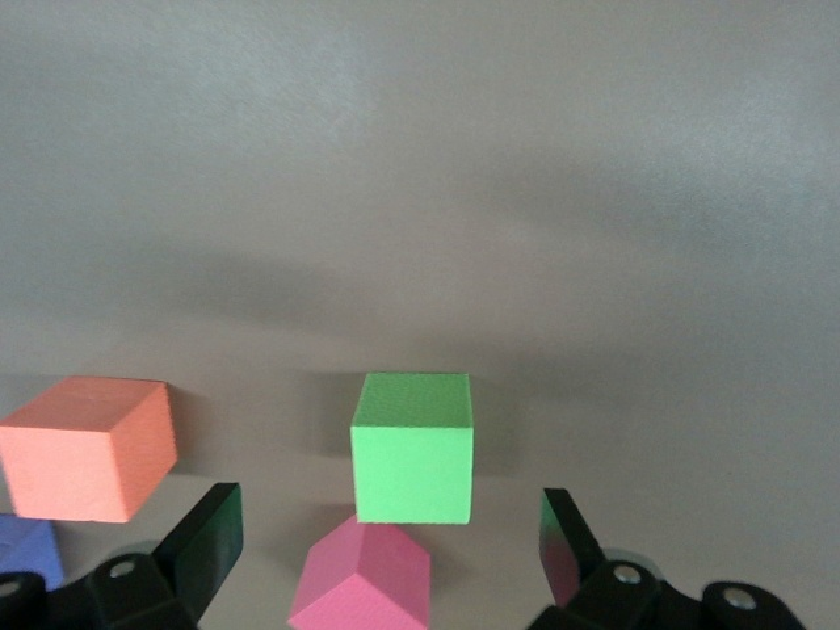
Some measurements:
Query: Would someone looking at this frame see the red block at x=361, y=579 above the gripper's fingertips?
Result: No.
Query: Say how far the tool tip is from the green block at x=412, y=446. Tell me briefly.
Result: Around 88 mm, I'd say.
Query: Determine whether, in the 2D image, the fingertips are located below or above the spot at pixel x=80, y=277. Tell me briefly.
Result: In the 2D image, the fingertips are below the spot at pixel x=80, y=277.
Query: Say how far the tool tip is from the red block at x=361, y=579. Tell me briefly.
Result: Around 154 mm, I'd say.
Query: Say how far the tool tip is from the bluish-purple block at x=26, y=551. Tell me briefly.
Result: Around 328 mm, I'd say.
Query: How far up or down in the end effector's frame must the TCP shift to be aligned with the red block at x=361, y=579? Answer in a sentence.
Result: It's 96 mm down in the gripper's frame.
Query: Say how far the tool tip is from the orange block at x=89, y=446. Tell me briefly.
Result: Around 193 mm, I'd say.
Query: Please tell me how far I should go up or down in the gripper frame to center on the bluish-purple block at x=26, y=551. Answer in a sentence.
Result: Go 110 mm down.
